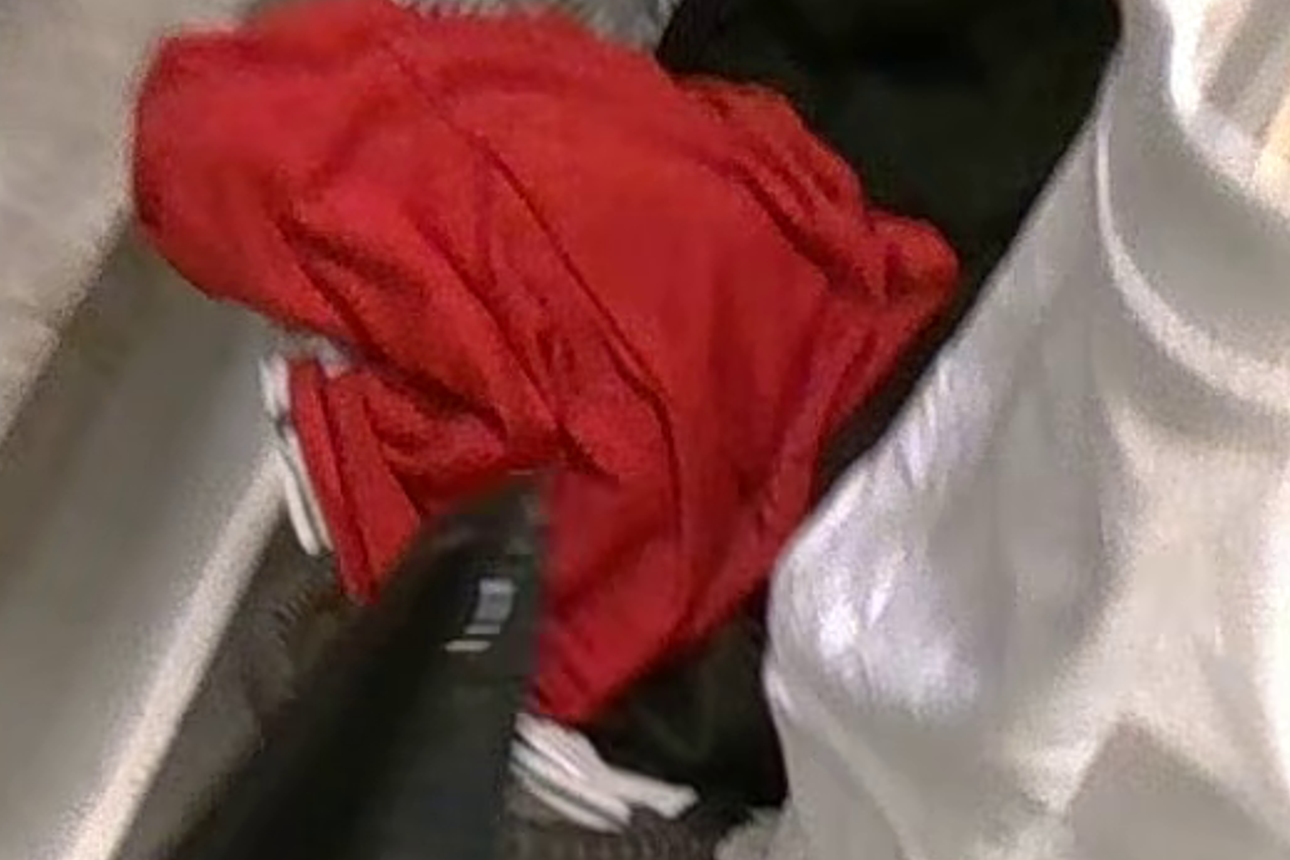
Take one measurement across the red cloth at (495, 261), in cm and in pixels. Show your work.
Real span: about 15.2 cm
Edge pixels: (330, 519), (631, 51)
Apparent span = sqrt((631 - 330)^2 + (519 - 51)^2) = 556 px
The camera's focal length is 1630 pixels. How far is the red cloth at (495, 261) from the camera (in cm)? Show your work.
Distance = focal length * real span / apparent span = 1630 * 15.2 / 556 = 44.6 cm
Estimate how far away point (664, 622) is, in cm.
42.9
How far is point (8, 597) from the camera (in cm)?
52.9
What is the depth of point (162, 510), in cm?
60.4
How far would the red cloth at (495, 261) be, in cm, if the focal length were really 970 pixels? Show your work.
Distance = focal length * real span / apparent span = 970 * 15.2 / 556 = 26.5 cm
